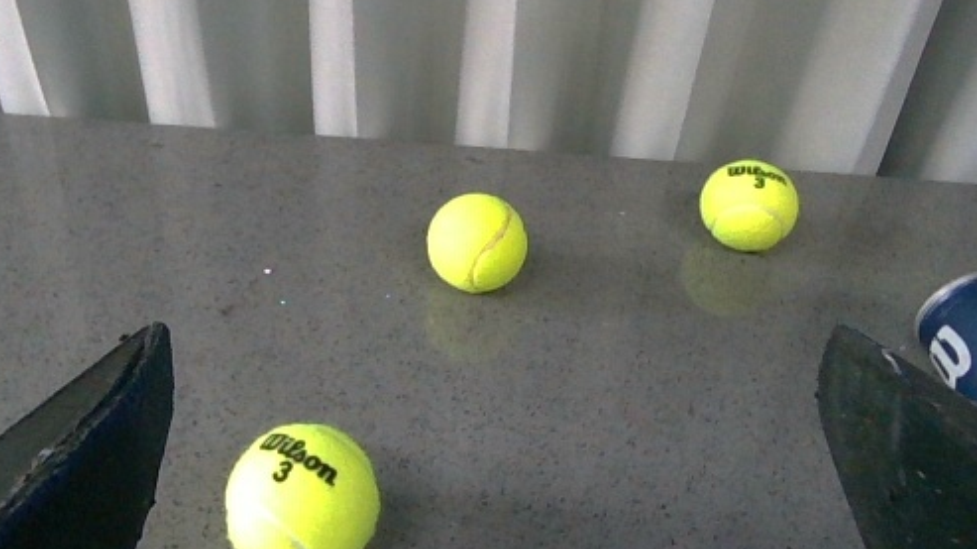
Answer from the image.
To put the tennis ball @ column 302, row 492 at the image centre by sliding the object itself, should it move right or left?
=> right
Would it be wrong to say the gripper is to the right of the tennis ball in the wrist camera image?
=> no
